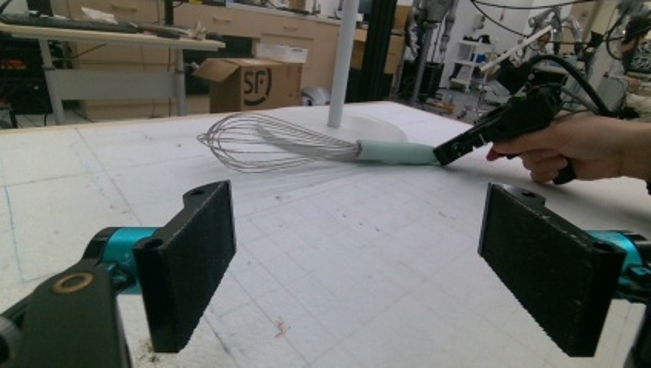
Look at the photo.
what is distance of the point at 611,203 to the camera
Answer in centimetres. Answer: 38.3 centimetres
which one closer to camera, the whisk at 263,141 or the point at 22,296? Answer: The point at 22,296
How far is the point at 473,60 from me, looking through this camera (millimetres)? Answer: 4675 millimetres
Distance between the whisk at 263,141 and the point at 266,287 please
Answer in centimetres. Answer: 24.8 centimetres
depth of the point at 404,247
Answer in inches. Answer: 9.7 inches
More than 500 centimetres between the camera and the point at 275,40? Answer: No
